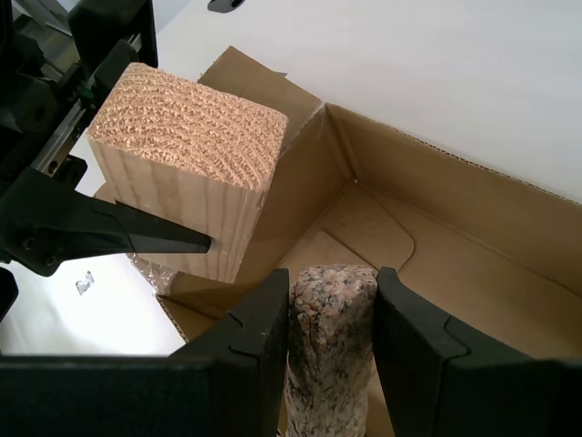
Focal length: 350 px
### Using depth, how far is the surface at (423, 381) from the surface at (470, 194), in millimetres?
207mm

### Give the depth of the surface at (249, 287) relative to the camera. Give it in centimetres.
34.4cm

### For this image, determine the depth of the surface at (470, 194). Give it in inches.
9.6in

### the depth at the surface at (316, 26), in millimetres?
532mm

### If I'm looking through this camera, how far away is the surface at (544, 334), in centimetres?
24.8cm

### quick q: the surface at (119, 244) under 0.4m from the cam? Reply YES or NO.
YES

